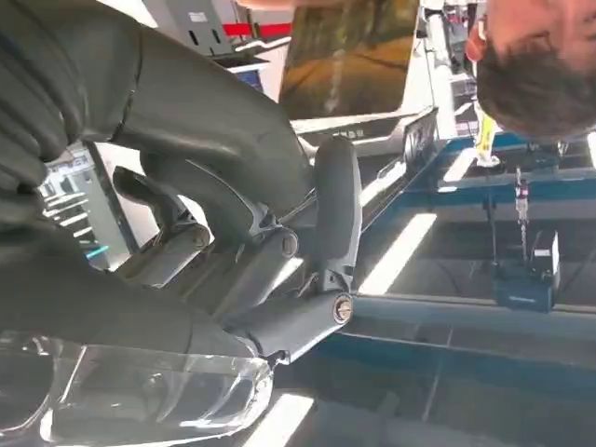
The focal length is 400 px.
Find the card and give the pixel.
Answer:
(350, 55)

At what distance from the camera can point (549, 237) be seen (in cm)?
174.6

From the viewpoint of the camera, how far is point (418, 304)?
2.301 metres

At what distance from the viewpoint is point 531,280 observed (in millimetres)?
1773

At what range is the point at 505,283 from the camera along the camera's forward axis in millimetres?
1841

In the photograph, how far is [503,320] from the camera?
2043mm

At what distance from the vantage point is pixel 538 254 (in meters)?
1.739

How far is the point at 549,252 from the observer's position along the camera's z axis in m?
1.718
